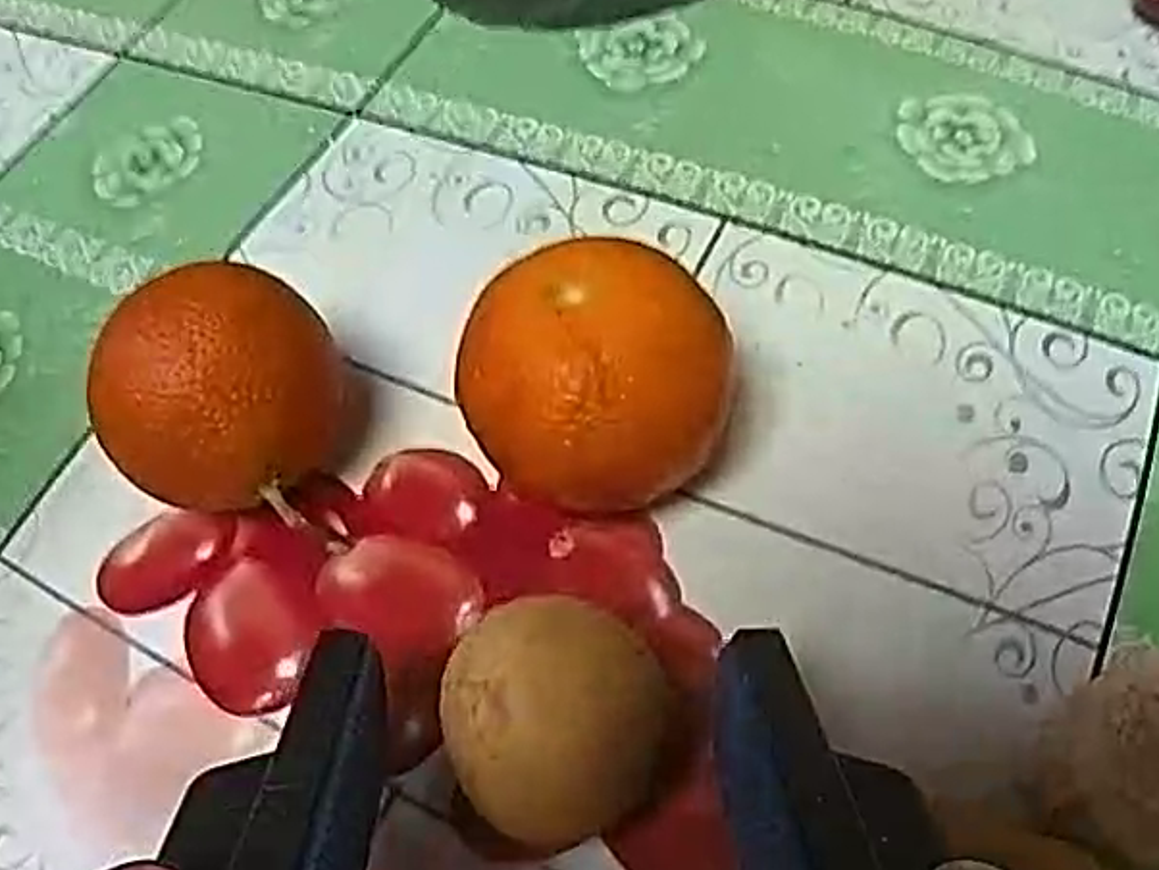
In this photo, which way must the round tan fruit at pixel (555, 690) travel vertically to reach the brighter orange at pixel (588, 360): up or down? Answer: up
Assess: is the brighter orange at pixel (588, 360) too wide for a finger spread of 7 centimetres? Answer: no
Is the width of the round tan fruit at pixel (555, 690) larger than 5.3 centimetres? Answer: no
